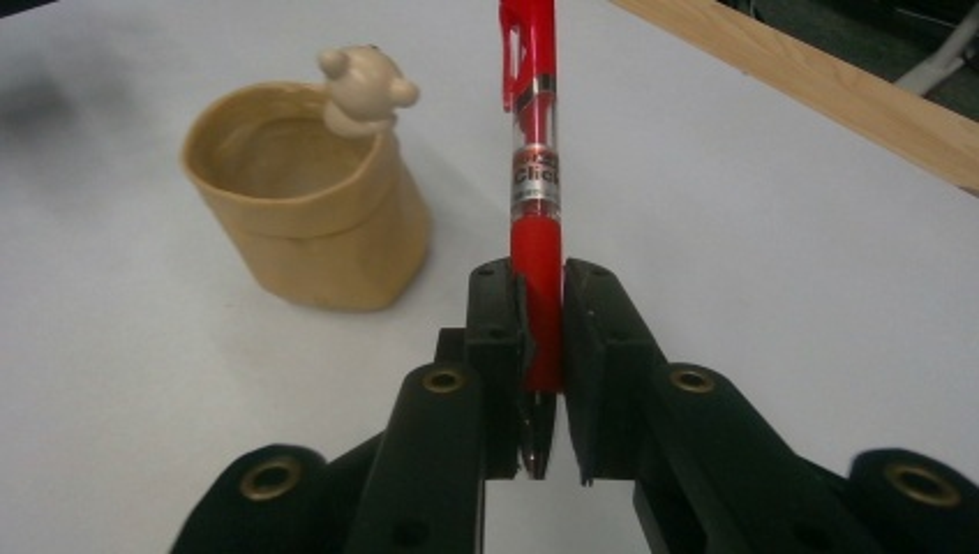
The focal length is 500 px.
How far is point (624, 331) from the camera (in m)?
0.076
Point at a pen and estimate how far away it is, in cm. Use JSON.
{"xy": [541, 192], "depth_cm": 9.8}
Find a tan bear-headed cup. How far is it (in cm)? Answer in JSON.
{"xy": [310, 259], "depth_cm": 19.2}
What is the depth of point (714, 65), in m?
0.334
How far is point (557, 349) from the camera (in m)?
0.093
